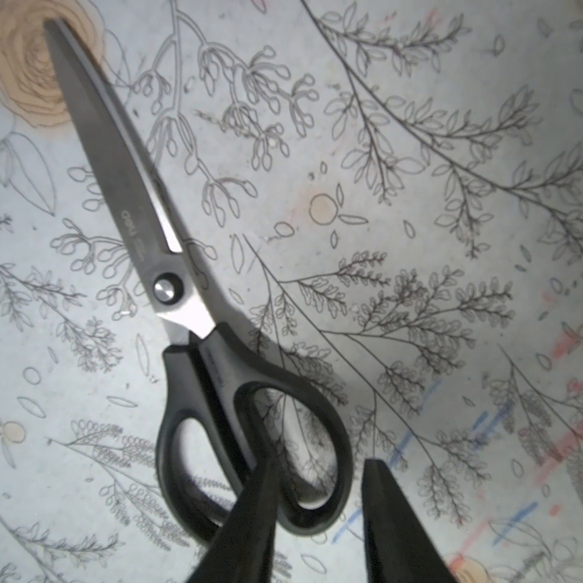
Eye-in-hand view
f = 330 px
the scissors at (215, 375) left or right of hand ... left
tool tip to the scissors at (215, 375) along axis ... 2.1 cm
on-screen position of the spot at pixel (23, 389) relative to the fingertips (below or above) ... above
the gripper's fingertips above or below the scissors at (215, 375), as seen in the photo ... below
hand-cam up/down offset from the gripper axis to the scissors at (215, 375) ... 1.7 cm up
